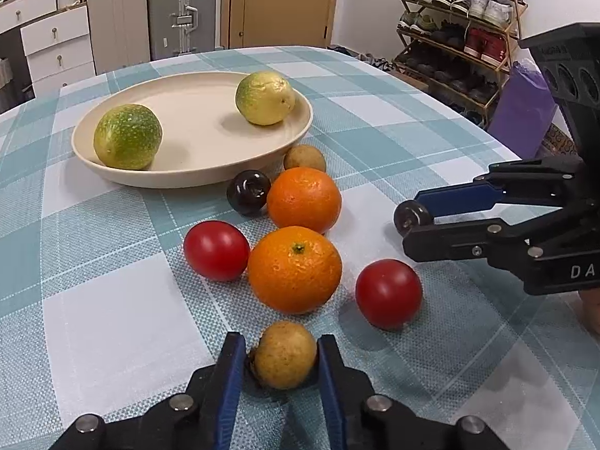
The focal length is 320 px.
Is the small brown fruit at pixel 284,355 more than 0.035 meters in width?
No.

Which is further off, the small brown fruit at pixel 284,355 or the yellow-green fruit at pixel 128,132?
The yellow-green fruit.

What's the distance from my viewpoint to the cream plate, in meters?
About 0.272 meters.

